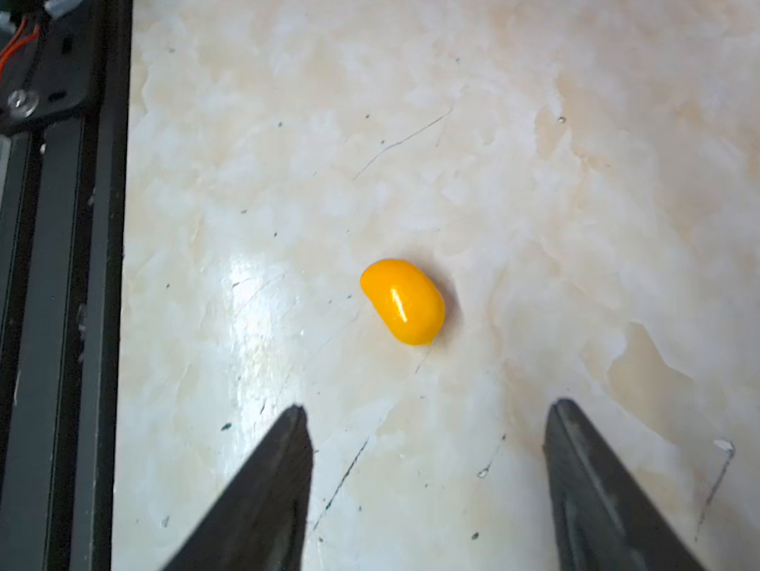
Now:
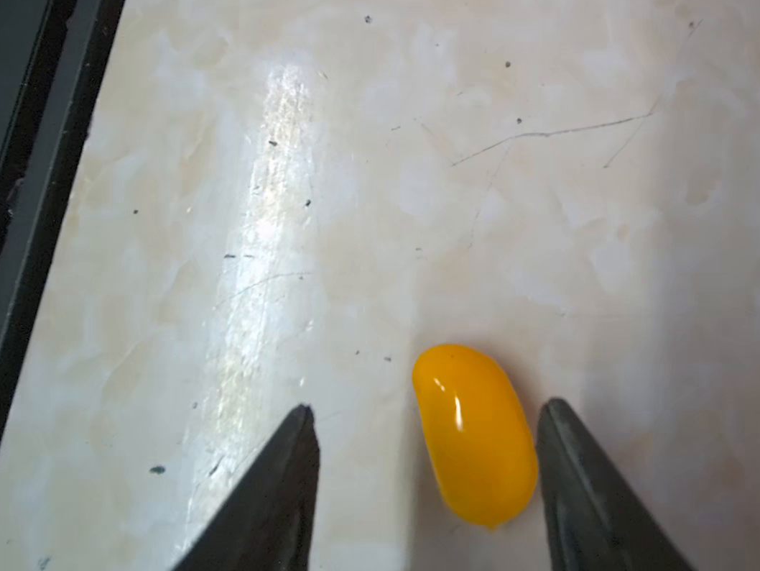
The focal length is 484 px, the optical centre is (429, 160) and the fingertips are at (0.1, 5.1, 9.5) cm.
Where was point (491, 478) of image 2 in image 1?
[417, 310]
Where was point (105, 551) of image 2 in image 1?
[206, 492]
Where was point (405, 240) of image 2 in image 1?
[339, 229]
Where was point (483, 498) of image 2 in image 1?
[420, 328]
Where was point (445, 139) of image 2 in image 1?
[345, 168]
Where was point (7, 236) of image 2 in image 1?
[84, 344]
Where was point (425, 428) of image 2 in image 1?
[378, 310]
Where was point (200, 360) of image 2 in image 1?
[234, 350]
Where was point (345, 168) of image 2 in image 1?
[292, 206]
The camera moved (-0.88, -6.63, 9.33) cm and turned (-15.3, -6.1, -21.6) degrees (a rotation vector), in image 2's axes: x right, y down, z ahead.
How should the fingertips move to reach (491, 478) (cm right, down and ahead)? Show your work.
Match in image 1: (417, 310)
Lens distortion: small
With the camera's turn undone = (417, 310) rotated by (15.3, 6.1, 21.6) degrees = (439, 174)
Parallax in y = 174 - 478 = -304 px
Pixels from centre = 174 - 160 = 14 px
Depth = (focal length · move down - pixels from centre · move ahead) / parallax = (484 · (-6.63) - 14 · 9.33) / (-304) = (-3208.92 - 130.62) / (-304) = -3339.54 / (-304) = 11.0 cm
Right of the camera ≈ 1.4 cm
Down from the camera ≈ 6.8 cm
From the fingertips = (right, down, depth) - fingertips = (1.4, 6.8, 11.0) - (0.1, 5.1, 9.5) = (1.3, 1.7, 1.5) cm
Would the fingertips close on that exact spot? no
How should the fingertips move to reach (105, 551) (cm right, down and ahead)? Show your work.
Match in image 1: (206, 492)
Lens distortion: small
With the camera's turn undone = (206, 492) rotated by (15.3, 6.1, 21.6) degrees = (217, 244)
Parallax in y = 244 - 551 = -307 px
Pixels from centre = 244 - 160 = 84 px
Depth = (focal length · move down - pixels from centre · move ahead) / parallax = (484 · (-6.63) - 84 · 9.33) / (-307) = (-3208.92 - 783.72) / (-307) = -3992.64 / (-307) = 13.0 cm
Right of the camera ≈ -8.7 cm
Down from the camera ≈ 9.8 cm
From the fingertips = (right, down, depth) - fingertips = (-8.7, 9.8, 13.0) - (0.1, 5.1, 9.5) = (-8.8, 4.7, 3.5) cm
Would the fingertips close on that exact spot? no
